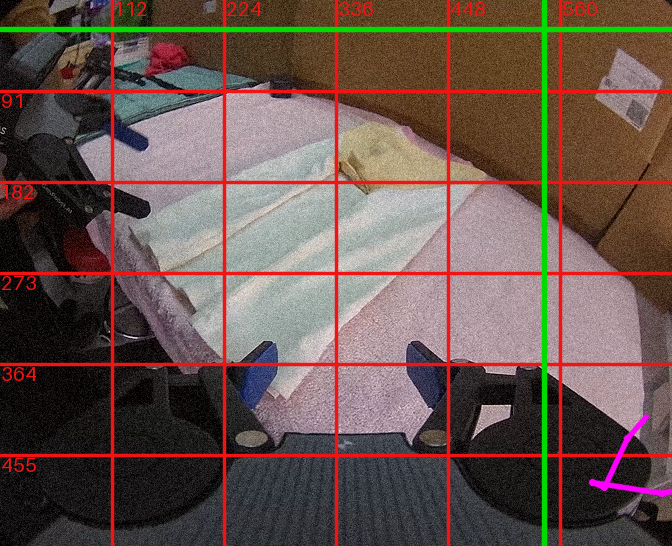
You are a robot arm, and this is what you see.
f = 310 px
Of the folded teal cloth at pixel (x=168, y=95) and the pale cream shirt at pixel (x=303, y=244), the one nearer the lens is the pale cream shirt.
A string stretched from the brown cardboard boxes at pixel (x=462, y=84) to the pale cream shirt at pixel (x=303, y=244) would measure 0.34 metres.
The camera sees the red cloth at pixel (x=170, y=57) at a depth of 0.75 metres.
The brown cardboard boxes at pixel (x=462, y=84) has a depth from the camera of 0.37 metres.
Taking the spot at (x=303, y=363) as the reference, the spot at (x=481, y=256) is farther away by 0.12 metres.
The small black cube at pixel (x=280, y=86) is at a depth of 0.55 metres.
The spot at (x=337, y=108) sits 0.56 metres from the camera.
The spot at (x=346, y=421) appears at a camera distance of 0.19 metres.
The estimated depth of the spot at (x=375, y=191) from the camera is 0.35 metres.
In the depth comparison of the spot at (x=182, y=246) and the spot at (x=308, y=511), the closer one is the spot at (x=308, y=511).
